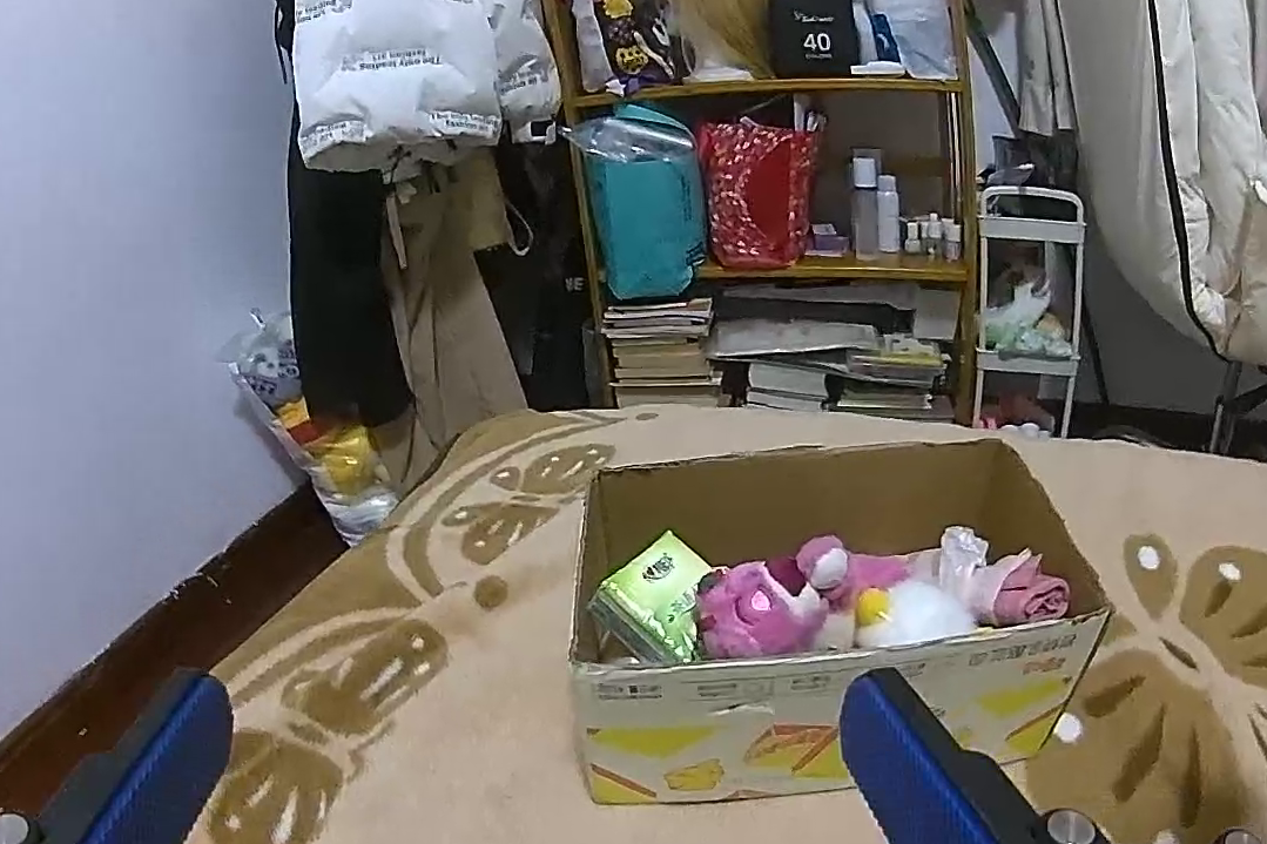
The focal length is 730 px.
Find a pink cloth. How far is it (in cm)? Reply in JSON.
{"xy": [1028, 599], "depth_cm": 26.7}
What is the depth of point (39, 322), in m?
0.917
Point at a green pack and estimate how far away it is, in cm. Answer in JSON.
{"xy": [652, 593], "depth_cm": 32.0}
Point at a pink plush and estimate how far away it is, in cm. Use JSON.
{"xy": [765, 599], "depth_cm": 27.3}
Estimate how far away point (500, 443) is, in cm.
75.6
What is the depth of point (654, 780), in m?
0.316
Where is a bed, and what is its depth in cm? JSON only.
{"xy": [431, 814], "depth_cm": 34.1}
